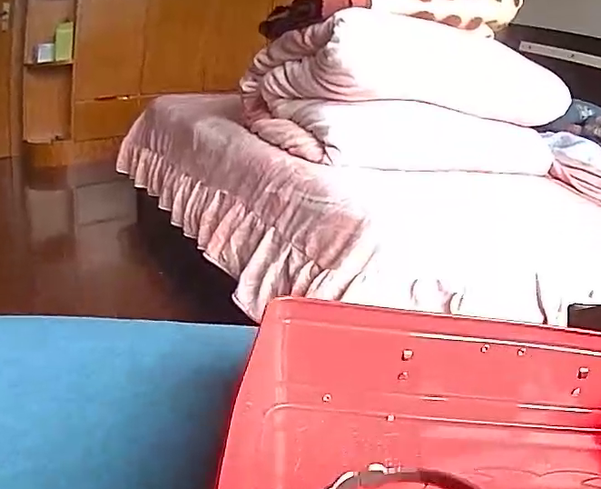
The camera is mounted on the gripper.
the spot at (167, 23) camera range:
10 feet.
the spot at (111, 144) depth (from camera):
10 feet.
camera depth of the spot at (490, 249):
3 feet.
lens-to-spot at (87, 145) distance:
10 feet.
the spot at (254, 91) distance to camera:
4 feet.
distance from camera to the spot at (0, 8):
10 feet.
the spot at (275, 178) depth estimate:
4 feet.
